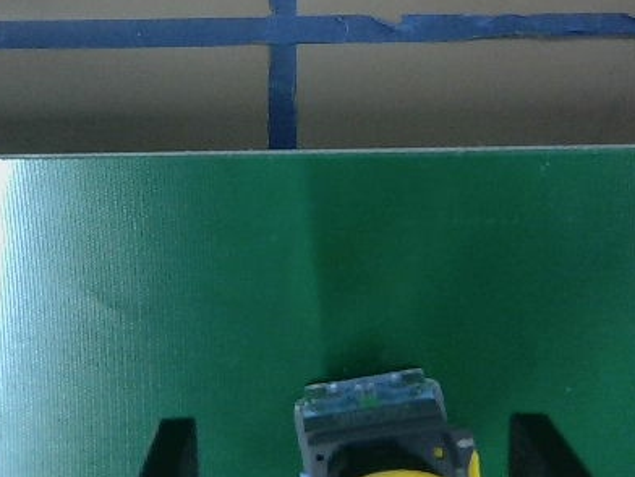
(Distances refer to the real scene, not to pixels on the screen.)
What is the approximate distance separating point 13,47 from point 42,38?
0.44 inches

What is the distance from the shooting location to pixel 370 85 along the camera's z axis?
0.862 feet

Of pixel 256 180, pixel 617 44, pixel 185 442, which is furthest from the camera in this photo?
pixel 617 44

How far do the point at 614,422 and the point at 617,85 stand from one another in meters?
0.120

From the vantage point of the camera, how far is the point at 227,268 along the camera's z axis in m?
0.201

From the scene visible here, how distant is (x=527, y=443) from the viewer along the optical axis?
0.153 metres

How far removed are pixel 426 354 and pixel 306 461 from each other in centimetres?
4.3

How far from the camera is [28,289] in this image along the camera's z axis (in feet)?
0.660

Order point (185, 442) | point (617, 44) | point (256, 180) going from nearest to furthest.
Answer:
point (185, 442) < point (256, 180) < point (617, 44)

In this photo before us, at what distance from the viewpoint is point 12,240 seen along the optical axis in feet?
0.653

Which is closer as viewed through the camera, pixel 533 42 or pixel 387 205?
pixel 387 205

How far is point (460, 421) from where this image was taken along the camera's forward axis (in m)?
0.206

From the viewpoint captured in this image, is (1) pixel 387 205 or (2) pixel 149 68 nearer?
(1) pixel 387 205

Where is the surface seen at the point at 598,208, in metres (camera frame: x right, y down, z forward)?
(0.074, -0.008, 0.198)

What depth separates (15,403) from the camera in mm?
205

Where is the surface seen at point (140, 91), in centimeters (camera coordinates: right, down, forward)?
(-6.3, -5.2, 26.3)

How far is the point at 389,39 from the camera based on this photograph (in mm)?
261

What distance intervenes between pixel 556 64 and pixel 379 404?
0.462ft

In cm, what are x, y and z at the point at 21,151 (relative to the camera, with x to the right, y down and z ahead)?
(-10.7, -3.1, 26.6)

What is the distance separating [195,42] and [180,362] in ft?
0.385

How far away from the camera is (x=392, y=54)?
262 mm

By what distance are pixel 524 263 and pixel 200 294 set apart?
0.283 ft

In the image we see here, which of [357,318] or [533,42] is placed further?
[533,42]
